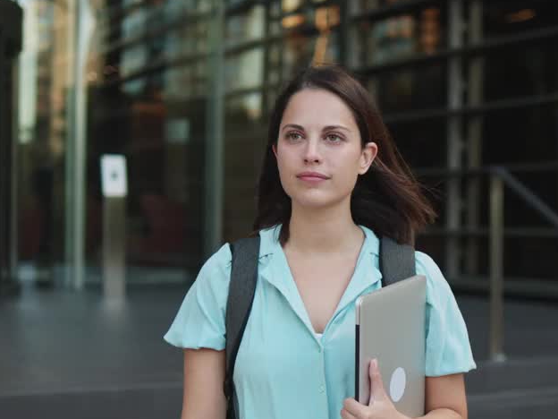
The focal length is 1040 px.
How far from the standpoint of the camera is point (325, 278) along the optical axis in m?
1.72

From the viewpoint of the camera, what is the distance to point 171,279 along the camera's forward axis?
11452mm

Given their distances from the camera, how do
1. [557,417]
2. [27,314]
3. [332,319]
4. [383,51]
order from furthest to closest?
1. [383,51]
2. [27,314]
3. [557,417]
4. [332,319]

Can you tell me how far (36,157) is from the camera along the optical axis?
35.9 feet

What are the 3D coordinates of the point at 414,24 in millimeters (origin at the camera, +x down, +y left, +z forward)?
(-1857, -1364, 10438)

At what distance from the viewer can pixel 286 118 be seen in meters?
1.72

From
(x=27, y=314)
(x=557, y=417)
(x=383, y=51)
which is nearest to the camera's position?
(x=557, y=417)

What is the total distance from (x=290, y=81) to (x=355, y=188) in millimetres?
225

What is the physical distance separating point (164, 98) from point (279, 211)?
9.74 m

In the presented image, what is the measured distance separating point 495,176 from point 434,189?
3544 millimetres

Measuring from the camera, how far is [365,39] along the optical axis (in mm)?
11081

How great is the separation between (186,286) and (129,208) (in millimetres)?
1049

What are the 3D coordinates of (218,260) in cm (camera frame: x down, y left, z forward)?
(9, 10, 175)

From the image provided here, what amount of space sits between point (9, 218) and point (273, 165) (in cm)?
893

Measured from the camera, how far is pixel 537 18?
9179 millimetres

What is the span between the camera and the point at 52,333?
6714mm

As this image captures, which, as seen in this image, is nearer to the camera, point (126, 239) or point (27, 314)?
point (27, 314)

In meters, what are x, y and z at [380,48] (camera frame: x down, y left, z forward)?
(-1.68, -1.07, 10.90)

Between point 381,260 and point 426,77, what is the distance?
872cm

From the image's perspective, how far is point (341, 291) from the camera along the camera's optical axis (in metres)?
1.71

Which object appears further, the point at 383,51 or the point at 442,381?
the point at 383,51

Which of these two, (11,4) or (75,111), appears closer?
(11,4)

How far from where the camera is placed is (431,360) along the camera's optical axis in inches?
67.3
